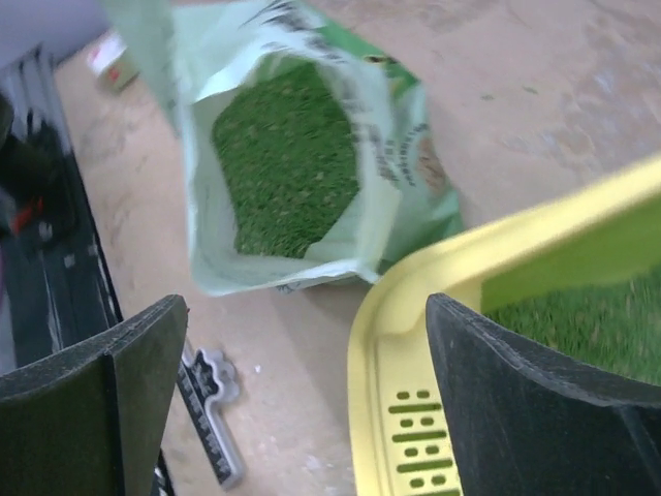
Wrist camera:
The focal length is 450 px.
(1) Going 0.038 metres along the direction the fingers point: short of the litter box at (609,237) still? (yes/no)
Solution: Yes.
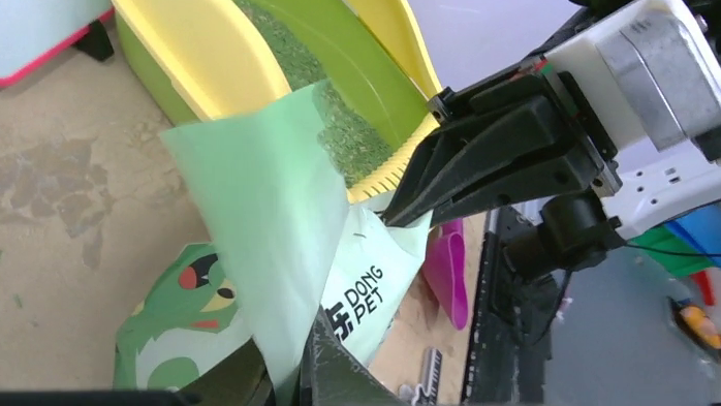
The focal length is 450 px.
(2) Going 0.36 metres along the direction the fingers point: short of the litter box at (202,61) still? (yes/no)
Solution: No.
